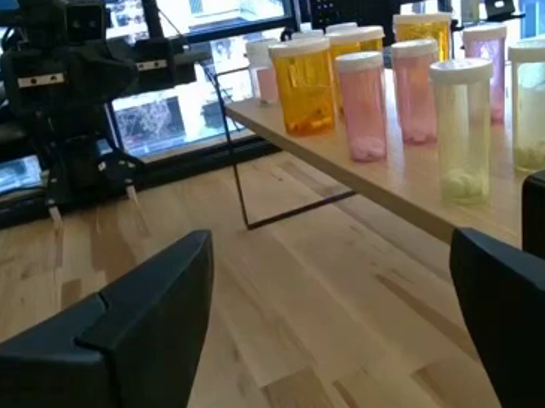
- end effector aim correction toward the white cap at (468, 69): 6.1 cm to the right, 2.4 cm up
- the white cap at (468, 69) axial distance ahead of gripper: 10.4 cm
